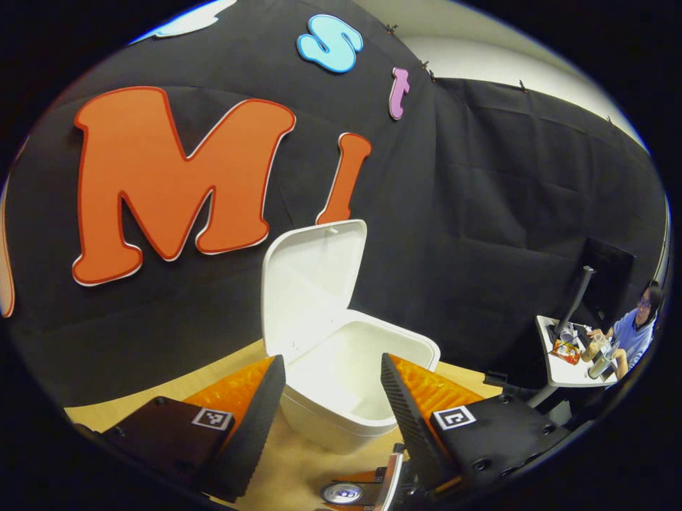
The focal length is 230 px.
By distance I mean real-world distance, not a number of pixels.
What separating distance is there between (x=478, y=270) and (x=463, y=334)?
1.221 ft

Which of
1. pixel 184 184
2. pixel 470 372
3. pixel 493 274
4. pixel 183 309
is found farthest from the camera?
pixel 493 274

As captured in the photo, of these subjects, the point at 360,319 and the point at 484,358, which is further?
the point at 484,358

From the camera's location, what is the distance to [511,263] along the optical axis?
31.80 inches

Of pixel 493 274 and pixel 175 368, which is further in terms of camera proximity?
pixel 493 274

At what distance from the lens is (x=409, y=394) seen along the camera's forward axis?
3.30 inches

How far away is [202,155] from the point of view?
0.879 feet

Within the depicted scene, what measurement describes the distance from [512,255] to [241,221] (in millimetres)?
1033

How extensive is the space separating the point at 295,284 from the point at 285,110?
366 mm

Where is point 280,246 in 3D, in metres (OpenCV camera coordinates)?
(-0.060, -0.010, 0.219)

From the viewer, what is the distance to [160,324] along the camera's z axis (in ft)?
1.05

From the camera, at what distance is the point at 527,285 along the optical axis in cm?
77.4

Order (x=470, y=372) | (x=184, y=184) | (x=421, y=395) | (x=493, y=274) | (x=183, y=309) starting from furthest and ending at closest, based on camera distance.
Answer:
(x=493, y=274) > (x=470, y=372) > (x=183, y=309) > (x=184, y=184) > (x=421, y=395)

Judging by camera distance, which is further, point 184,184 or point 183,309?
point 183,309

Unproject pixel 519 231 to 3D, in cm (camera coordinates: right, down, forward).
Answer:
(78.8, -12.9, 77.2)

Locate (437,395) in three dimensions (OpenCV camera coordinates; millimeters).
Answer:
(45, 73, 79)

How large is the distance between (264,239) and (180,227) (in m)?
0.18

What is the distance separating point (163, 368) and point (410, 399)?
0.55 m

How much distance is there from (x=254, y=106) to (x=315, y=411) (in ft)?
1.76

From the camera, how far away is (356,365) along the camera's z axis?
1.393 ft

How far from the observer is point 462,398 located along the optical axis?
7.2 cm

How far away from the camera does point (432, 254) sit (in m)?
0.99

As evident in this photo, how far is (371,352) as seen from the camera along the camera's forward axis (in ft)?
1.31
